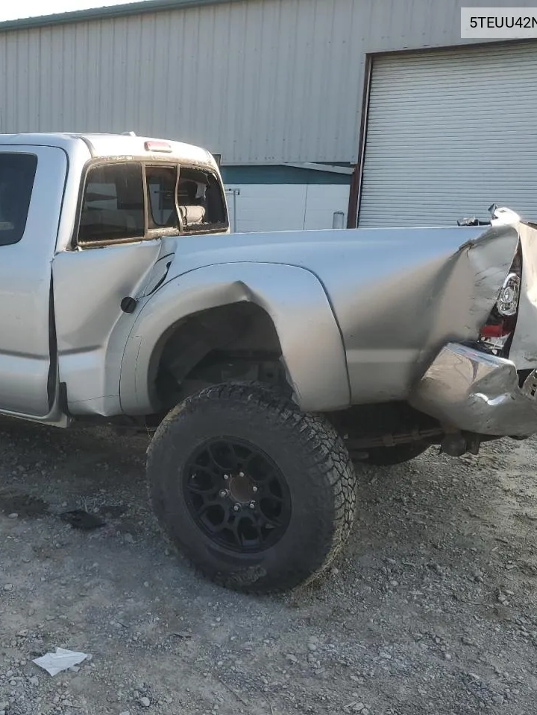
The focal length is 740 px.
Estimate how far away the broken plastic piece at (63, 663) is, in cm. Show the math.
Edge pixels: (32, 660), (88, 655)
Real size ≈ 19.8 cm
Size in the image = √((88 − 32)² + (660 − 655)²) = 56 px
Depth = focal length × real size / size in the image = 740 × 19.8 / 56 = 261.6 cm
